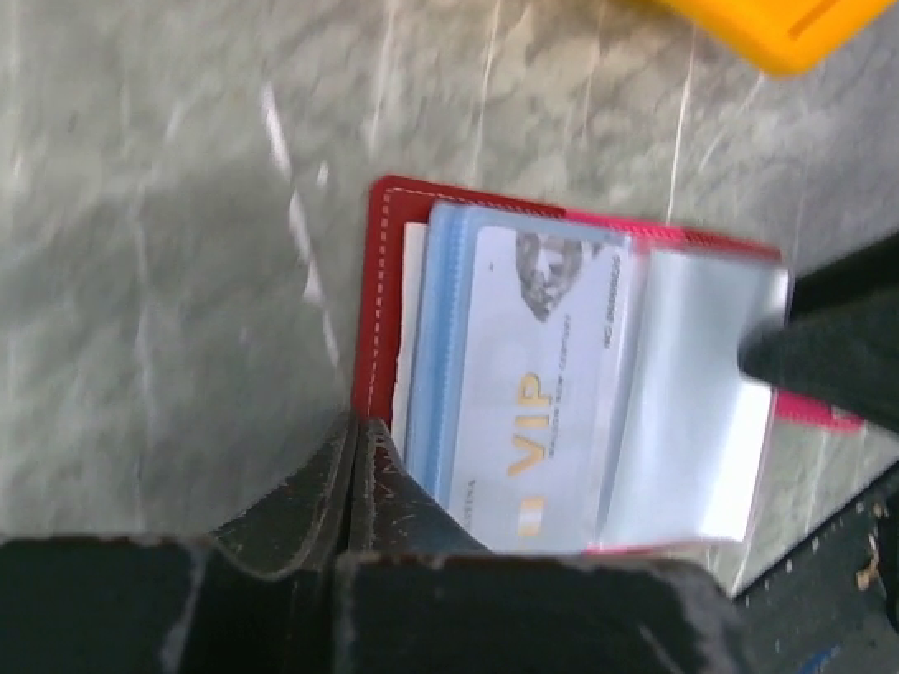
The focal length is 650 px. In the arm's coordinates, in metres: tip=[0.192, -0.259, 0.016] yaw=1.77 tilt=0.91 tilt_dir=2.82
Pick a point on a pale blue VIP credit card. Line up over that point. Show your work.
Pale blue VIP credit card: pixel (523, 338)
Spot straight below the gripper: (350, 427)
Gap right in the image ≈ 0.042 m
Gap up in the image ≈ 0.020 m
Image right, in the arm's axes = (cos(yaw), sin(yaw)) = (cos(1.77), sin(1.77)) = (-0.198, 0.980)
Image up, in the arm's axes = (-sin(yaw), cos(yaw)) = (-0.980, -0.198)
Move = gap right × image right + gap up × image up = 0.042 × (-0.198, 0.980) + 0.020 × (-0.980, -0.198) = (-0.028, 0.037) m
New position = tip + move = (0.192, -0.259) + (-0.028, 0.037) = (0.164, -0.222) m
Distance to move = √((-0.028)² + 0.037²) = 0.046 m
Lined up before the move (within 0.02 m)? 0.046 ≥ 0.02, so no
